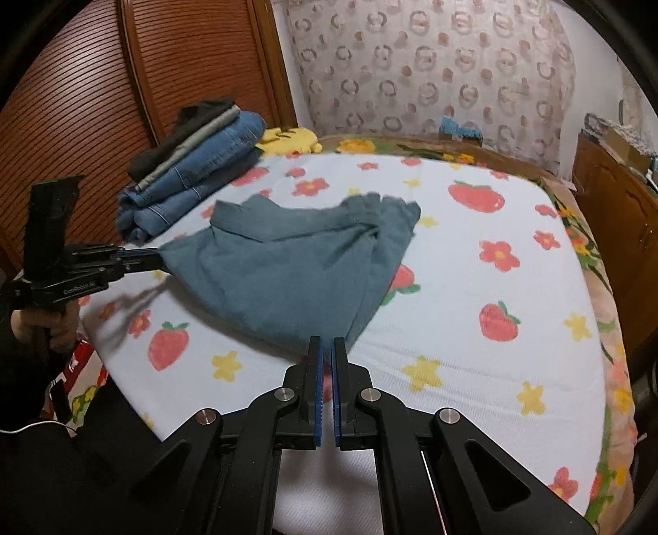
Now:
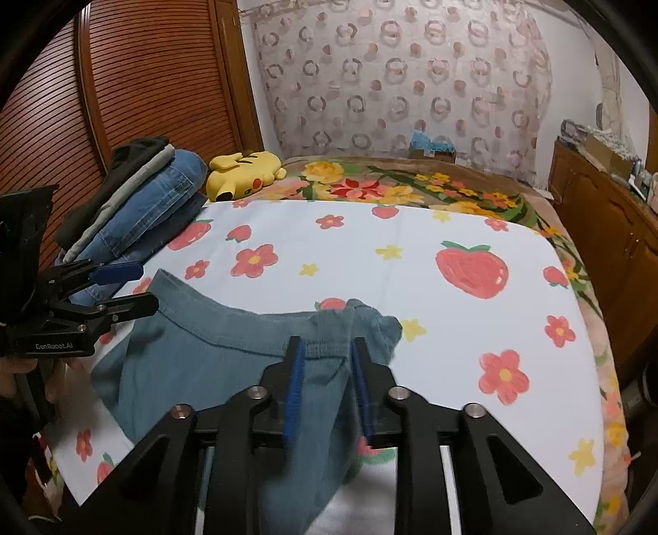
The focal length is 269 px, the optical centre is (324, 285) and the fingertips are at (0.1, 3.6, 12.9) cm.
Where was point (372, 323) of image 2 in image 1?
[398, 202]
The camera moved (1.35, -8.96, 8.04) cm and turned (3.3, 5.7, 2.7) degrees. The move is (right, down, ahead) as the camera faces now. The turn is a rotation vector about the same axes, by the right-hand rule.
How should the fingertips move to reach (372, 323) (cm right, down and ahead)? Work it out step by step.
In image 1: (398, 202)
Lens distortion: small
Without the rotation = (398, 202) rotated by (-3.3, -5.7, -2.7) degrees = (366, 218)
Parallax in y = 218 − 323 = -105 px
Pixels from centre = 218 − 285 = -67 px
Depth = (focal length × move down − pixels from centre × move ahead) / parallax = (269 × (-8.96) − (-67) × 8.04) / (-105) = (-2410.24 − (-538.68)) / (-105) = -1871.56 / (-105) = 17.8 cm
Right of the camera = (x − centre x) × depth / focal length = (372 − 324) × 17.8 / 269 = 3.2 cm
Down from the camera = (y − centre y) × depth / focal length = (323 − 285) × 17.8 / 269 = 2.5 cm
Offset = (right, down, depth) − fingertips = (3.2, 2.5, 17.8) − (0.1, 3.6, 12.9) = (3.1, -1.1, 4.9) cm
Between the fingers? no
